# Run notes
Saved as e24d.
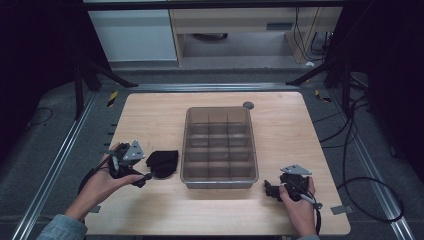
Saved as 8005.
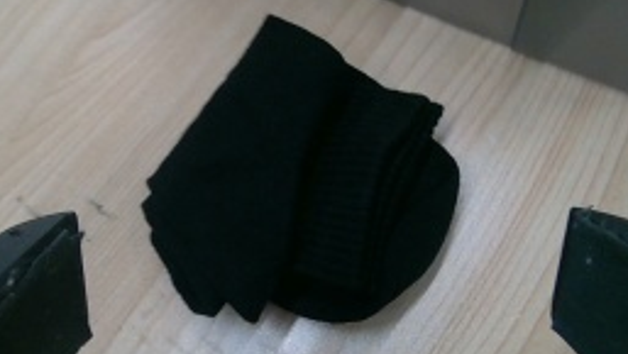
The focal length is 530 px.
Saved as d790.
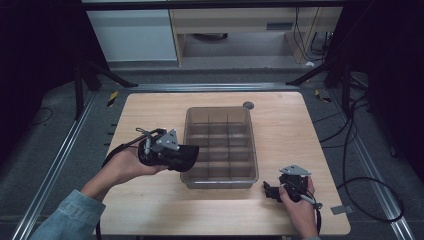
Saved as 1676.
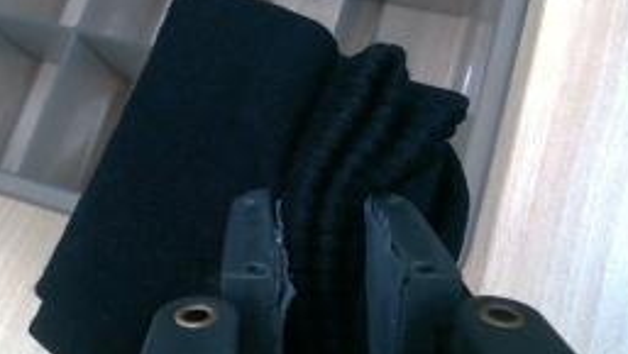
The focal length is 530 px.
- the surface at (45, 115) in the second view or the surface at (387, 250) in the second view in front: the surface at (387, 250) in the second view
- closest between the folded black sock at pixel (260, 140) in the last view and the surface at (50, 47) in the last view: the folded black sock at pixel (260, 140) in the last view
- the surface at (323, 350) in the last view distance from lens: 89mm
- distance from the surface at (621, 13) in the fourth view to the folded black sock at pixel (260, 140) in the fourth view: 253mm
